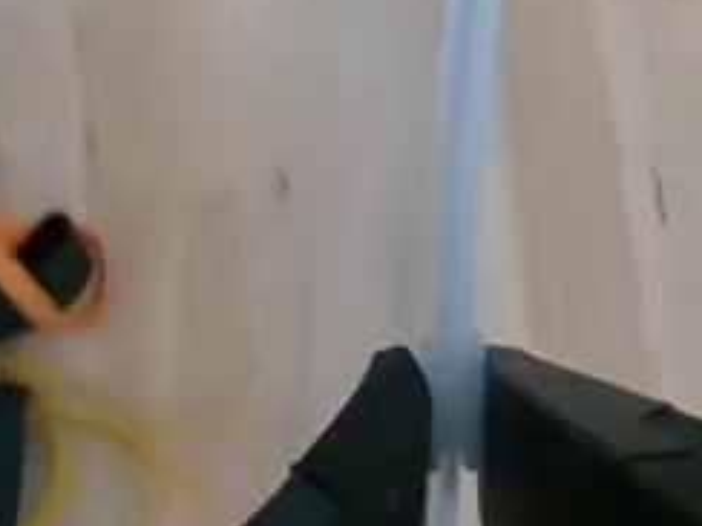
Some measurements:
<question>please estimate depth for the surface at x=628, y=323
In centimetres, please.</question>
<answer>30.6 cm, roughly.</answer>
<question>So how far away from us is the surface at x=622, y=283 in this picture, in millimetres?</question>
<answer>Approximately 307 mm.</answer>
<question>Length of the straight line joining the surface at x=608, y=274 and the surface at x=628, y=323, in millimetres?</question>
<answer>~17 mm</answer>
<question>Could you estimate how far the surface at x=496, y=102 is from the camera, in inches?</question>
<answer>12.0 in or so.</answer>
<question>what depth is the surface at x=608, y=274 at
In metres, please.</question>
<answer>That's 0.306 m.</answer>
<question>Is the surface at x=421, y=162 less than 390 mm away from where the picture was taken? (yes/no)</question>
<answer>yes</answer>
